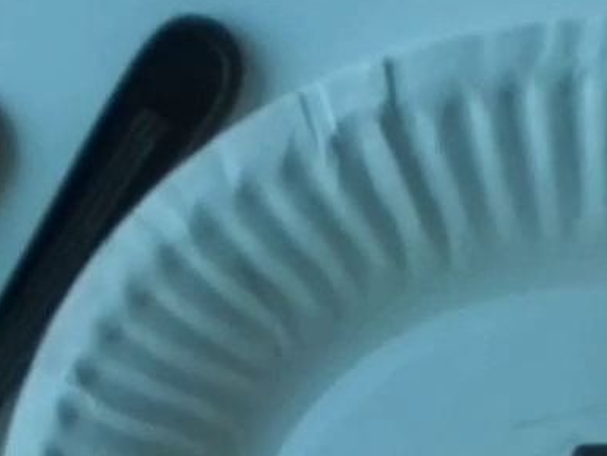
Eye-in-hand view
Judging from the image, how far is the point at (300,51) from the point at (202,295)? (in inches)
1.9 inches
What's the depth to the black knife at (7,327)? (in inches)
9.2 inches
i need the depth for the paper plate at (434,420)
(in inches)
8.4 inches
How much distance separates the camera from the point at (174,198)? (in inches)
8.1 inches
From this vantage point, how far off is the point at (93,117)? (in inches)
8.7 inches
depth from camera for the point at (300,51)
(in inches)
8.1 inches
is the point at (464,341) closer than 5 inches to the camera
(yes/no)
No
